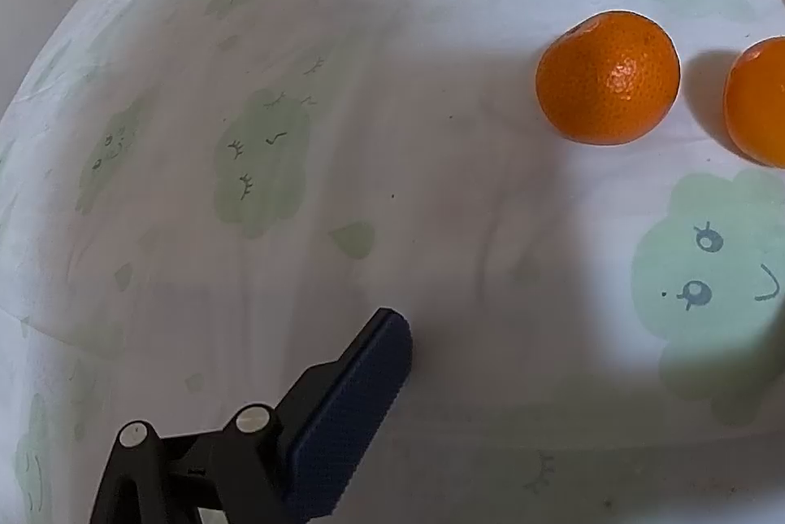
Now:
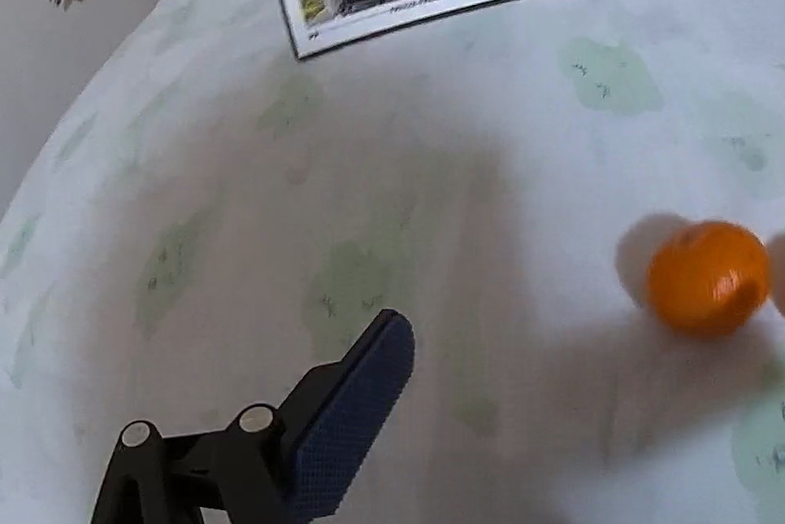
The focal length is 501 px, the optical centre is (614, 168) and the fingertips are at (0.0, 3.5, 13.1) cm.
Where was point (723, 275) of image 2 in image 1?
[618, 65]
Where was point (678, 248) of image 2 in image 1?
[568, 39]
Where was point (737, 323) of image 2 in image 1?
[640, 128]
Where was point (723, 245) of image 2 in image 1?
[619, 31]
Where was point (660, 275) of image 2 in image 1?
[548, 71]
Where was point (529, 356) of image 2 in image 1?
[414, 176]
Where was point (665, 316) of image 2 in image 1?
[557, 121]
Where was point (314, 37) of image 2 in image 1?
out of view
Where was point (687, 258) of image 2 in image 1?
[577, 48]
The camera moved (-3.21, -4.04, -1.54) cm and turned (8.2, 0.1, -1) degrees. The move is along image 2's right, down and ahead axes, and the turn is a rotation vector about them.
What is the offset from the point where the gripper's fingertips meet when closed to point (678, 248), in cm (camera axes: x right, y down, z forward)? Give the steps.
Same point in image 1: (568, 39)
Lens distortion: small
With the camera's turn undone = (568, 39) rotated by (-8.2, -0.1, 1) degrees = (570, 112)
Shift in y = 112 - 248 = -136 px
Pixels from centre = 112 - 168 = -56 px
Depth = (focal length × move down - pixels from centre × move ahead) / shift = (501 × (-4.04) - (-56) × (-1.54)) / (-136) = (-2024.04 - 86.24) / (-136) = -2110.28 / (-136) = 15.5 cm
Right of the camera = (x - centre x) × depth / focal length = (678 - 614) × 15.5 / 501 = 2.0 cm
Down from the camera = (y - centre y) × depth / focal length = (248 - 168) × 15.5 / 501 = 2.5 cm
Offset = (right, down, depth) - fingertips = (2.0, 2.5, 15.5) - (0.0, 3.5, 13.1) = (2.0, -1.0, 2.4) cm
Would closing now pinch that exact spot? no
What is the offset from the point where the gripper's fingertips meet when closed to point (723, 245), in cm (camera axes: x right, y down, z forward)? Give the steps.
Same point in image 1: (619, 31)
Lens distortion: small
With the camera's turn undone = (619, 31) rotated by (-8.2, -0.1, 1) degrees = (620, 106)
Shift in y = 106 - 245 = -139 px
Pixels from centre = 106 - 168 = -62 px
Depth = (focal length × move down - pixels from centre × move ahead) / shift = (501 × (-4.04) - (-62) × (-1.54)) / (-139) = (-2024.04 - 95.48) / (-139) = -2119.52 / (-139) = 15.2 cm
Right of the camera = (x - centre x) × depth / focal length = (723 - 614) × 15.2 / 501 = 3.3 cm
Down from the camera = (y - centre y) × depth / focal length = (245 - 168) × 15.2 / 501 = 2.3 cm
Offset = (right, down, depth) - fingertips = (3.3, 2.3, 15.2) - (0.0, 3.5, 13.1) = (3.3, -1.2, 2.1) cm
Would closing now pinch that exact spot? no
